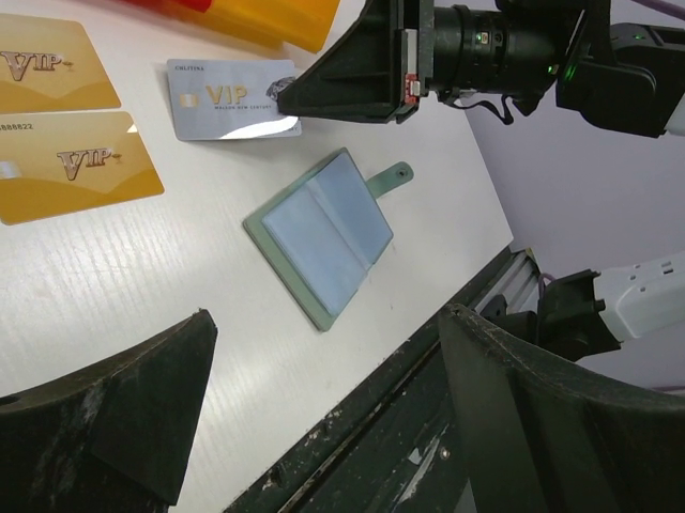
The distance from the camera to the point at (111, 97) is 246 millimetres.
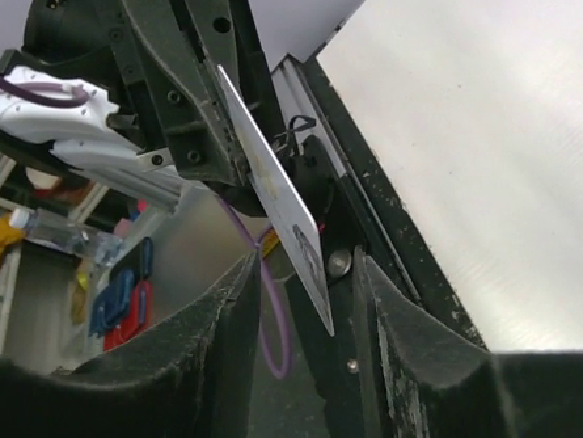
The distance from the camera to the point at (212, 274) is 680 millimetres.
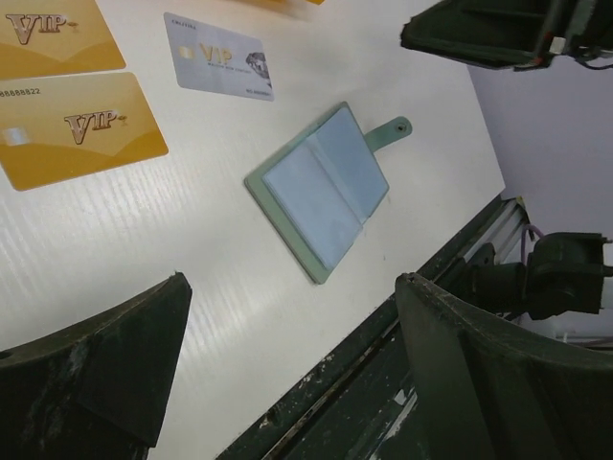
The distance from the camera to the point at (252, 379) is 250 millimetres.
